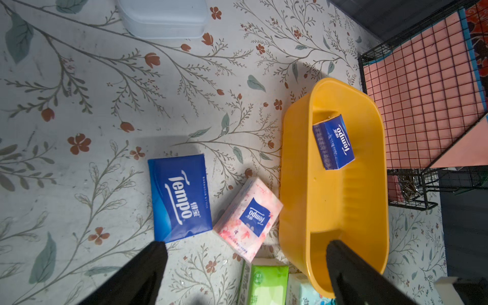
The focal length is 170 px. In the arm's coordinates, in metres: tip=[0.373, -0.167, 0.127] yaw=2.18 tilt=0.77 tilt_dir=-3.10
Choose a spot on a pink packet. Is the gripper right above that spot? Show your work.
Pink packet: at (244, 224)
Spot straight below the gripper: (205, 219)
Error right in the image ≈ 0.044 m
Error up in the image ≈ -0.008 m
Image right, in the arm's axes = (cos(yaw), sin(yaw)) = (cos(2.18), sin(2.18)) = (-0.572, 0.820)
Image up, in the arm's axes = (-sin(yaw), cos(yaw)) = (-0.820, -0.572)
Move = error right × image right + error up × image up = 0.044 × (-0.572, 0.820) + (-0.008) × (-0.820, -0.572) = (-0.019, 0.041) m
Target = tip + move = (0.373, -0.167) + (-0.019, 0.041) = (0.354, -0.126) m
Length of the move = √((-0.019)² + 0.041²) = 0.045 m
Lined up (within 0.02 m)? 0.045 ≥ 0.02, so no
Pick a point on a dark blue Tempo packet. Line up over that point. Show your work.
Dark blue Tempo packet: at (178, 175)
Spot straight below the gripper: (205, 219)
Error right in the image ≈ -0.027 m
Error up in the image ≈ 0.041 m
Image right, in the arm's axes = (cos(yaw), sin(yaw)) = (cos(2.18), sin(2.18)) = (-0.572, 0.820)
Image up, in the arm's axes = (-sin(yaw), cos(yaw)) = (-0.820, -0.572)
Move = error right × image right + error up × image up = -0.027 × (-0.572, 0.820) + 0.041 × (-0.820, -0.572) = (-0.018, -0.046) m
Target = tip + move = (0.373, -0.167) + (-0.018, -0.046) = (0.355, -0.213) m
Length of the move = √((-0.018)² + (-0.046)²) = 0.049 m
Already lined up (within 0.02 m)? 0.049 ≥ 0.02, so no
